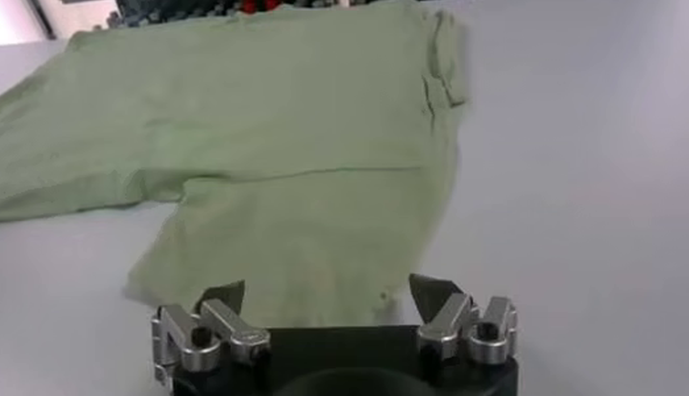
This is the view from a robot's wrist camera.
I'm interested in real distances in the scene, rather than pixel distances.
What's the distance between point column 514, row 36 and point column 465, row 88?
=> 12.7 cm
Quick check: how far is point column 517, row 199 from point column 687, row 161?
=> 12.3 cm
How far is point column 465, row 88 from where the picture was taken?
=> 42.2 cm
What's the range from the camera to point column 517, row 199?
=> 30.6 cm
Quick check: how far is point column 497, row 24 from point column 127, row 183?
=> 44.3 cm
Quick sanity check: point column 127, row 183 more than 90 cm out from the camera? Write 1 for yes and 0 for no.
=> 0
